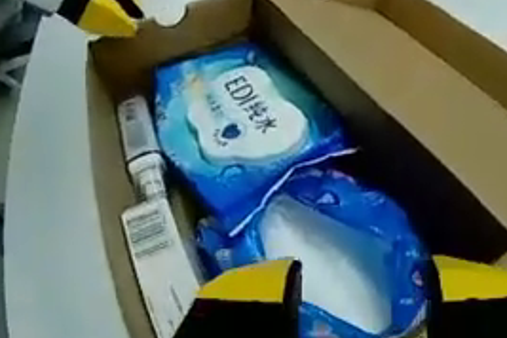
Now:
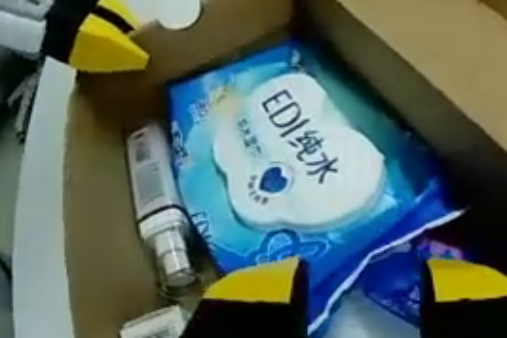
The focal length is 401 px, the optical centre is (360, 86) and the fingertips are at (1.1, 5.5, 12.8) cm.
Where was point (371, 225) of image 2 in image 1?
[295, 158]
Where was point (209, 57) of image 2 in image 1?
[188, 49]
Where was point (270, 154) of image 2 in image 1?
[229, 116]
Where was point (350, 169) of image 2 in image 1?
[284, 126]
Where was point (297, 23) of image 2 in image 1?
[254, 29]
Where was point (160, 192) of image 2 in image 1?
[144, 142]
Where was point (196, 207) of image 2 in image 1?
[172, 150]
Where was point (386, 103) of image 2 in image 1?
[313, 86]
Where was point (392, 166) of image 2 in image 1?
[312, 124]
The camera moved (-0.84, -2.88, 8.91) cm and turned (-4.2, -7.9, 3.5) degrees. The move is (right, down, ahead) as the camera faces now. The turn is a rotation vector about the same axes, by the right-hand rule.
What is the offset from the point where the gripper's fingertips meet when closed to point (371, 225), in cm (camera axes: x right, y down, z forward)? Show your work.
Match in image 1: (295, 158)
Lens distortion: small
With the camera's turn undone = (295, 158) rotated by (4.2, 7.9, -3.5) degrees = (355, 129)
Shift in y = 129 - 225 = -96 px
Pixels from centre = 129 - 86 = 43 px
Depth = (focal length * move down - pixels from centre * move ahead) / shift = (401 * (-2.88) - 43 * 8.91) / (-96) = (-1154.88 - 383.13) / (-96) = -1538.01 / (-96) = 16.0 cm
Right of the camera ~ 0.5 cm
Down from the camera ~ 5.8 cm
From the fingertips = (right, down, depth) - fingertips = (0.5, 5.8, 16.0) - (1.1, 5.5, 12.8) = (-0.6, 0.3, 3.2) cm
If I closed now, would that point be between the fingertips? no
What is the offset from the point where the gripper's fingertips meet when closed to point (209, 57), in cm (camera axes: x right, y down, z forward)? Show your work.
Match in image 1: (188, 49)
Lens distortion: too large to triangulate
Estimated depth ~ 24.4 cm
Right of the camera ~ -9.7 cm
Down from the camera ~ -1.8 cm
From the fingertips = (right, down, depth) - fingertips = (-9.7, -1.8, 24.4) - (1.1, 5.5, 12.8) = (-10.8, -7.3, 11.6) cm
If I closed now, would that point be between the fingertips? no
